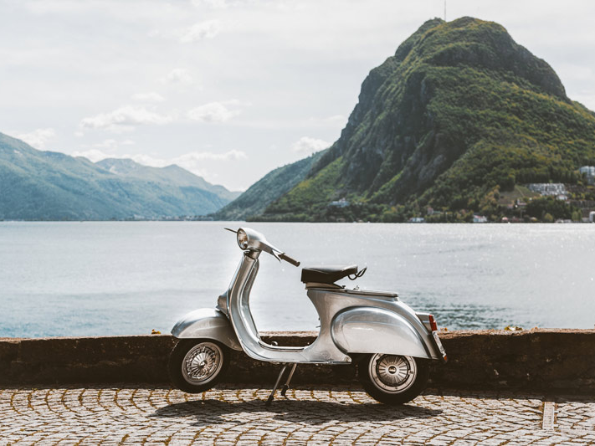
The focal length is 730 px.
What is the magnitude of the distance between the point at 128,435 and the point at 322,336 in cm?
175

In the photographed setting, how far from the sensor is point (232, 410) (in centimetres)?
566

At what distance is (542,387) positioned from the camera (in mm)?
6385

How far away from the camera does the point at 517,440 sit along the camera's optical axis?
4755mm

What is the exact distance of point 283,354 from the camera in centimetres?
587

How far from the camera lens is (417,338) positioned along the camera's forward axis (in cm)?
576

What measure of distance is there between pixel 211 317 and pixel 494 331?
8.43 feet

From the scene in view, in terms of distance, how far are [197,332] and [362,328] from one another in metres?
1.35

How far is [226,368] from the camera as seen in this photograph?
615cm

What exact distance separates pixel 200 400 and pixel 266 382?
2.62 feet

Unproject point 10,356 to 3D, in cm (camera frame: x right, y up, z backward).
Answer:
(-266, -124, -676)

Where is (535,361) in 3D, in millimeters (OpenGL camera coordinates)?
(2072, -1212, -6384)

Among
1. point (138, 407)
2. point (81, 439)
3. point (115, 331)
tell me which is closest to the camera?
point (81, 439)

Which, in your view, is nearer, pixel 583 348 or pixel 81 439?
pixel 81 439

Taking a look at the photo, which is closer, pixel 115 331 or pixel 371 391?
pixel 371 391

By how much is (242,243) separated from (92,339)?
6.18ft

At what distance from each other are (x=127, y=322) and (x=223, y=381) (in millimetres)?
32189

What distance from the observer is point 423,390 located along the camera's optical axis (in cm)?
621

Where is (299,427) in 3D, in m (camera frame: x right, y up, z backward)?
(0.01, -1.43, -5.11)

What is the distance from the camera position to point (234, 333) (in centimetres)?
602

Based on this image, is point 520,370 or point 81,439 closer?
point 81,439

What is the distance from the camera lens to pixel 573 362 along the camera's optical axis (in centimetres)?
632

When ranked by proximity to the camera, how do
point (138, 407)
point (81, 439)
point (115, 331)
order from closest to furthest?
1. point (81, 439)
2. point (138, 407)
3. point (115, 331)
